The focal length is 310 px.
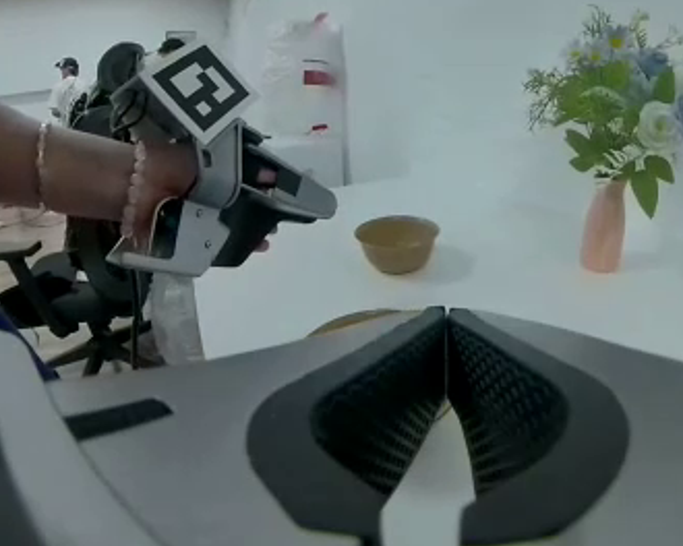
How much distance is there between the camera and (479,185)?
26.46 inches

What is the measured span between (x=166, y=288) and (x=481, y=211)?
3.648 ft

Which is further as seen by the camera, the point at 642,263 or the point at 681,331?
the point at 642,263

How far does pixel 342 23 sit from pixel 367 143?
0.543m

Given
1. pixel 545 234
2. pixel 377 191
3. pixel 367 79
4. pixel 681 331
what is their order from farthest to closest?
pixel 367 79 → pixel 377 191 → pixel 545 234 → pixel 681 331

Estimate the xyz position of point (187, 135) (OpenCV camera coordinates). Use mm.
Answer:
(-108, -82, 199)

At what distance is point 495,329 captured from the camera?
0.090 m

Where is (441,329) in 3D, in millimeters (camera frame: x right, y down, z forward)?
(32, 20, 106)

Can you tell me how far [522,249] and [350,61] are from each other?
3.371 feet

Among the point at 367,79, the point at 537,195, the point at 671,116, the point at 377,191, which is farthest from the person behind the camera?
the point at 367,79

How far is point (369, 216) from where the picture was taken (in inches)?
25.07

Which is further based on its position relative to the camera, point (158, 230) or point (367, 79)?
point (367, 79)

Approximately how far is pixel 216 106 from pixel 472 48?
2.086ft

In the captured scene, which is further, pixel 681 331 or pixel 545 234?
pixel 545 234

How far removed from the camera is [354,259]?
0.485 m

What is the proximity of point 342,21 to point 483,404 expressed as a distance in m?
1.399

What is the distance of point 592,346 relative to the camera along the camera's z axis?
70 mm

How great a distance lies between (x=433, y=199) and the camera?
68.8 cm

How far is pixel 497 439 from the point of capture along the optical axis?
0.276 ft

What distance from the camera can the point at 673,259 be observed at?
30.5 centimetres

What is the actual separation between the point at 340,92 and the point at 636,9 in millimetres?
1121

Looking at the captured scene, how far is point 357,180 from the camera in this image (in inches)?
48.64

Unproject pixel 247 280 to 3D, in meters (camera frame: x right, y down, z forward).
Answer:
(-0.128, 0.013, 0.458)
